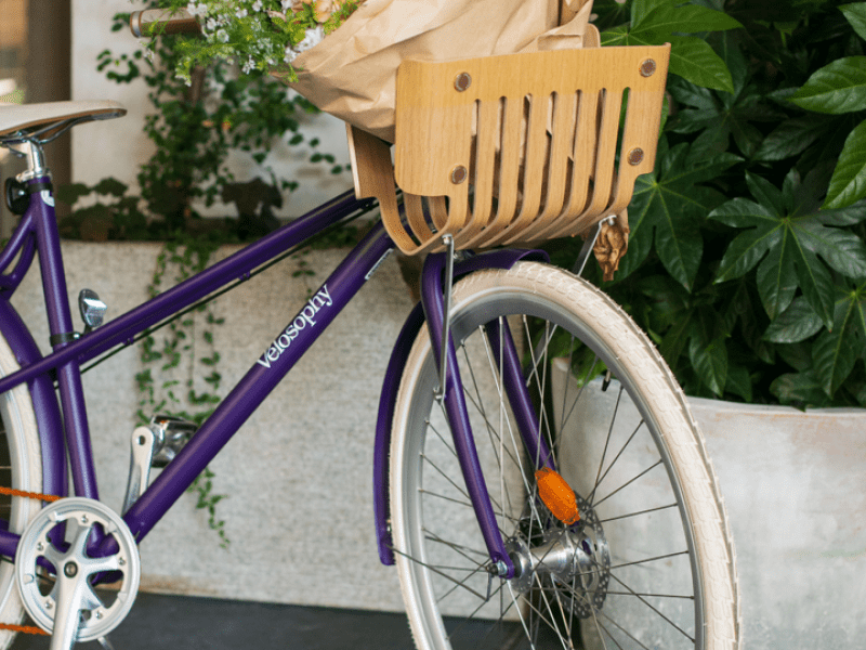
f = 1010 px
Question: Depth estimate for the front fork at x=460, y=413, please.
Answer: Around 118.6 cm.

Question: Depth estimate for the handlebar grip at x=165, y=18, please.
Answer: Around 120.7 cm.

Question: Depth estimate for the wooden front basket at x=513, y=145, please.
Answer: Around 103.7 cm.

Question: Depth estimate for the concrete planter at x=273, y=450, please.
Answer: Around 181.5 cm.

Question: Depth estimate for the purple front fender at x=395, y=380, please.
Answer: Around 137.6 cm.

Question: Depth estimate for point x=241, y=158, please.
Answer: Around 210.6 cm.

